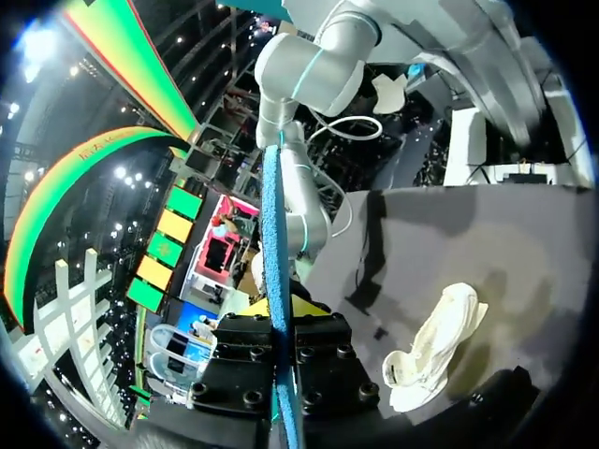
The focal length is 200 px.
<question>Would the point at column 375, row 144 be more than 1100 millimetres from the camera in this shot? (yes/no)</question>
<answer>Yes.</answer>
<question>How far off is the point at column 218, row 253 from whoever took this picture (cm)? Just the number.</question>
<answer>601.0</answer>
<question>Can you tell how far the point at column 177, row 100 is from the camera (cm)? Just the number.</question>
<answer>382.9</answer>
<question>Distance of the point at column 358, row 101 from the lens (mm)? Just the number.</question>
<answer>3492</answer>
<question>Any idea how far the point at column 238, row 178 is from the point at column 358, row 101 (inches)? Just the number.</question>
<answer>124.4</answer>
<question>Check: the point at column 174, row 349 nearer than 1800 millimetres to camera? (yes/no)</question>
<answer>No.</answer>
